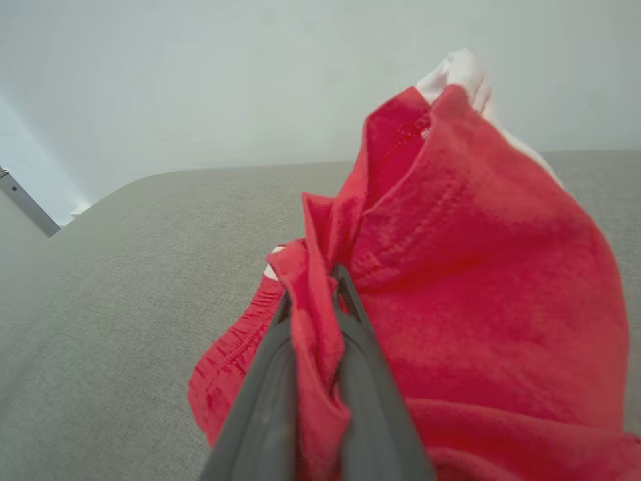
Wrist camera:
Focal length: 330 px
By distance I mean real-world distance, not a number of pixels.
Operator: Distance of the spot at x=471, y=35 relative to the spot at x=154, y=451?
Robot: As the crow flies, the spot at x=154, y=451 to the spot at x=471, y=35 is 53.0cm.
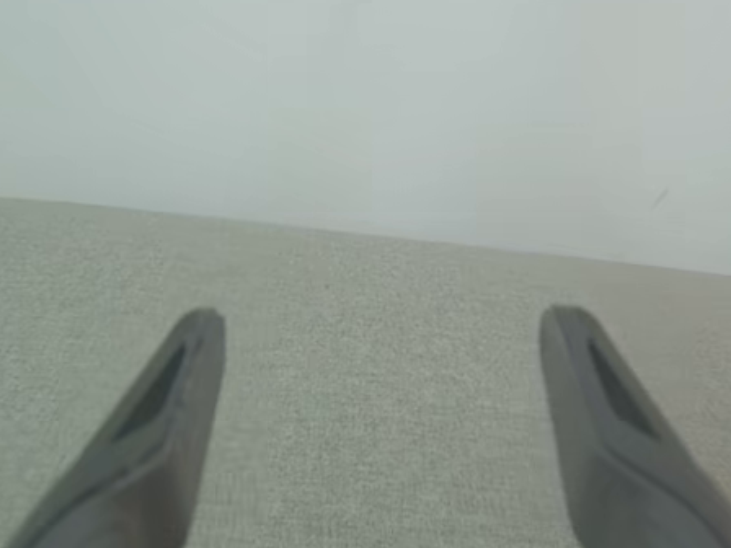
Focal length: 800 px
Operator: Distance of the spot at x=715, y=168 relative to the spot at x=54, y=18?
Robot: As the crow flies, the spot at x=54, y=18 to the spot at x=715, y=168 is 53.7cm.
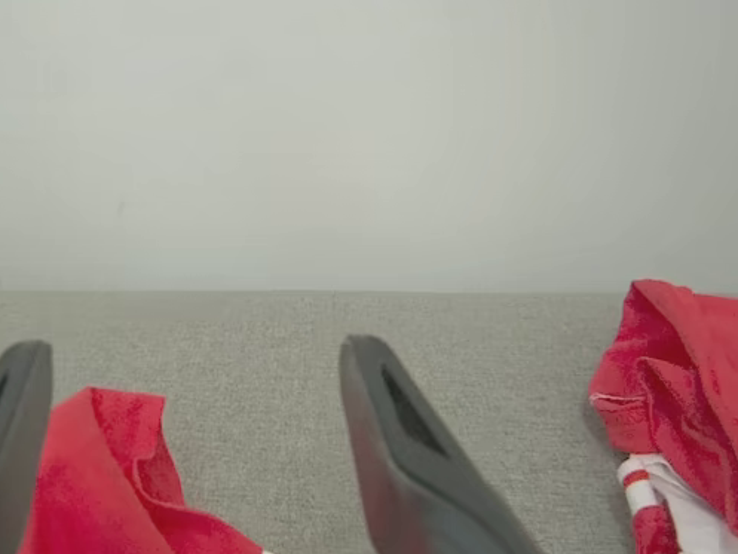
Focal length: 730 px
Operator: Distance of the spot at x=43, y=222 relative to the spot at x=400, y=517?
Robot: As the crow flies, the spot at x=400, y=517 to the spot at x=43, y=222 is 53.4cm.
